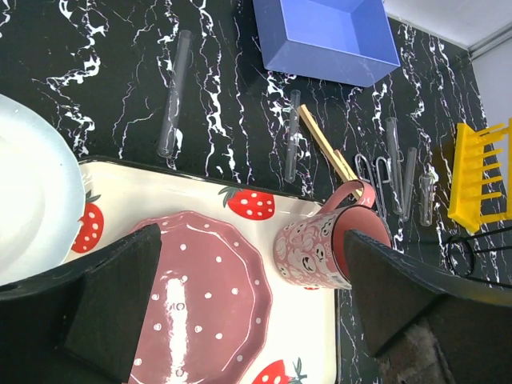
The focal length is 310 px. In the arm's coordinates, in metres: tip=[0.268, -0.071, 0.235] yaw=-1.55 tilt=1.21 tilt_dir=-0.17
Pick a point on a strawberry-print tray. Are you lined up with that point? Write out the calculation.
Strawberry-print tray: at (129, 194)
Spot straight below the gripper: (165, 264)
Error right in the image: about -0.045 m
Error up in the image: about 0.074 m
Image right, in the arm's axes = (cos(yaw), sin(yaw)) = (cos(-1.55), sin(-1.55)) = (0.021, -1.000)
Image up, in the arm's axes = (-sin(yaw), cos(yaw)) = (1.000, 0.021)
Move = error right * image right + error up * image up = -0.045 * (0.021, -1.000) + 0.074 * (1.000, 0.021) = (0.073, 0.047) m
New position = tip + move = (0.268, -0.071) + (0.073, 0.047) = (0.341, -0.024) m
Length of the move = sqrt(0.073^2 + 0.047^2) = 0.087 m
Lined up (within 0.02 m)? 0.087 >= 0.02, so no
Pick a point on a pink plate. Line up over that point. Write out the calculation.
Pink plate: at (203, 335)
Spot straight below the gripper: (165, 264)
Error right in the image: about 0.047 m
Error up in the image: about -0.072 m
Image right, in the arm's axes = (cos(yaw), sin(yaw)) = (cos(-1.55), sin(-1.55)) = (0.021, -1.000)
Image up, in the arm's axes = (-sin(yaw), cos(yaw)) = (1.000, 0.021)
Move = error right * image right + error up * image up = 0.047 * (0.021, -1.000) + (-0.072) * (1.000, 0.021) = (-0.071, -0.049) m
New position = tip + move = (0.268, -0.071) + (-0.071, -0.049) = (0.197, -0.120) m
Length of the move = sqrt((-0.071)^2 + (-0.049)^2) = 0.086 m
Lined up before moving (within 0.02 m)? 0.086 >= 0.02, so no
